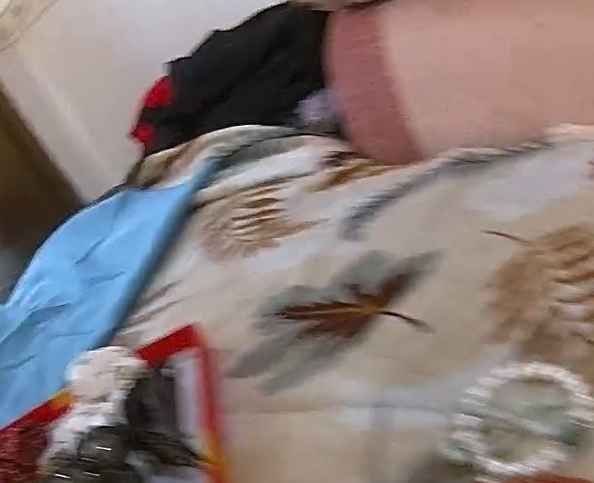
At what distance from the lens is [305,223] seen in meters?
0.517

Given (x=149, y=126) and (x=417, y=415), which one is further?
(x=149, y=126)

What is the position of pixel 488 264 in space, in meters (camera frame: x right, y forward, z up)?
(0.129, 0.336, -0.012)

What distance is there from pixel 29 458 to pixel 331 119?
1.712ft

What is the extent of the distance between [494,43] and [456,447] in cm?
41.5

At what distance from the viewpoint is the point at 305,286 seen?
0.415m

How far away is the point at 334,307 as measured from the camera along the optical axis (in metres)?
0.374

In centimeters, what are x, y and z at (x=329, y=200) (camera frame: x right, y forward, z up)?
(3.3, 53.6, 4.3)

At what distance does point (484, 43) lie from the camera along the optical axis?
48.4 centimetres

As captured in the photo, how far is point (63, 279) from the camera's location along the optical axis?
0.678 meters

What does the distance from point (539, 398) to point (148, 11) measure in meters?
1.007

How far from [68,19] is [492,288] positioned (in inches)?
44.31

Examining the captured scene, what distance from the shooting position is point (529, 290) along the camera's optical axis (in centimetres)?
29.9

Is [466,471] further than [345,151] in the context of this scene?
No

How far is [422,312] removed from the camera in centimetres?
32.4

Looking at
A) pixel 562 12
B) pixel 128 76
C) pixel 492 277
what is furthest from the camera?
pixel 128 76

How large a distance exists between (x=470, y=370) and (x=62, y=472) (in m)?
0.243

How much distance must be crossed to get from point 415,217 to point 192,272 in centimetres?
23.7

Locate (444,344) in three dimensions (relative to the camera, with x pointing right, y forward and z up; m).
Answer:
(0.086, 0.291, -0.059)

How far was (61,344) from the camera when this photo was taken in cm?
52.8

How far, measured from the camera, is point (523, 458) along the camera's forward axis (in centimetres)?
20.9

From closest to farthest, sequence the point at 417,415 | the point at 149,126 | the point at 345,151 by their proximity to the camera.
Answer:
1. the point at 417,415
2. the point at 345,151
3. the point at 149,126

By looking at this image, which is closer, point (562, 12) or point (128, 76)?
point (562, 12)
